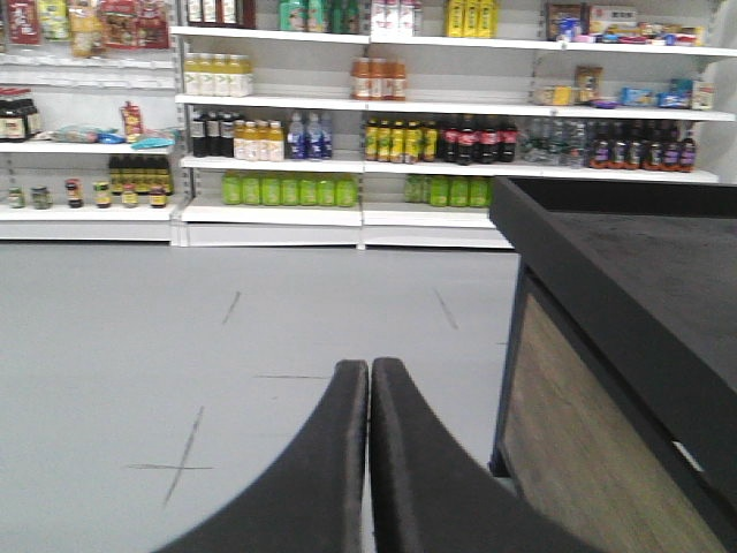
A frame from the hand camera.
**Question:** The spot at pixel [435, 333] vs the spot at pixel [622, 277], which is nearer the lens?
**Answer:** The spot at pixel [622, 277]

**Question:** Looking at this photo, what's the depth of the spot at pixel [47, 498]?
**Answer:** 1.30 m

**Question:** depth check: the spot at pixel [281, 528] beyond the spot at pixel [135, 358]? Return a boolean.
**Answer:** False

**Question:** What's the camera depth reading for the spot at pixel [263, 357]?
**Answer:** 1.89 m

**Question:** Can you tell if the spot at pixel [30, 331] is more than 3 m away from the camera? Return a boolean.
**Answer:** False

